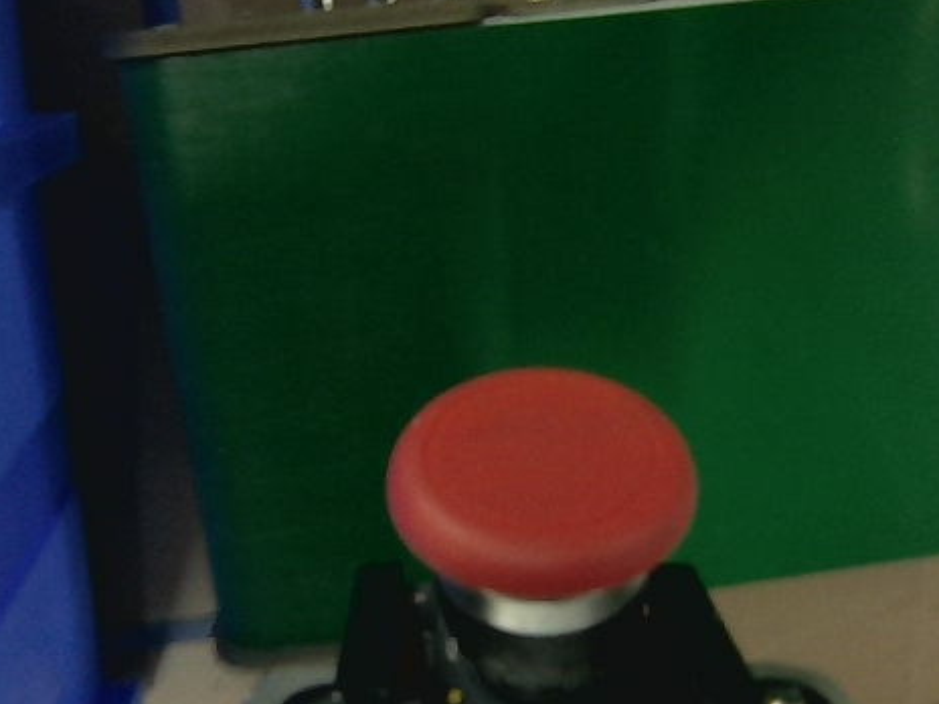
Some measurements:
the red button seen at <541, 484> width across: 4.4 cm
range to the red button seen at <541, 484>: 13.1 cm
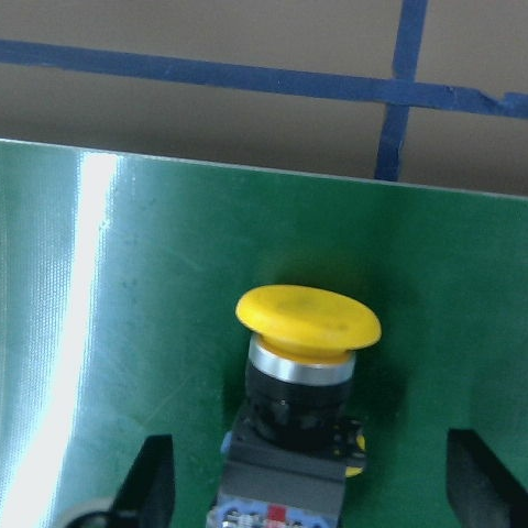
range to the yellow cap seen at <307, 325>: 14.1 cm
